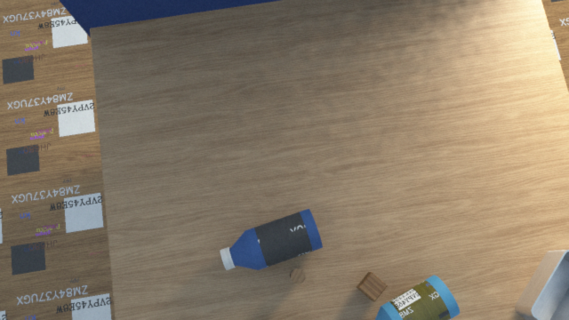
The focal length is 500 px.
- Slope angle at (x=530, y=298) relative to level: 90°
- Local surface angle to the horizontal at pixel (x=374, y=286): 0°
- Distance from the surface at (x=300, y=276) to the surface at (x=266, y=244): 6 centimeters
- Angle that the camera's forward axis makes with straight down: 12°
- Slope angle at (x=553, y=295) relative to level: 0°
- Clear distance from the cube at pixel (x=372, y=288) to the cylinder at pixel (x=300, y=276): 8 centimeters
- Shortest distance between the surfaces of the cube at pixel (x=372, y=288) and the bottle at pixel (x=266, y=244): 7 centimeters
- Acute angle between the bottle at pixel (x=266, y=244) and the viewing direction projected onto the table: 70°
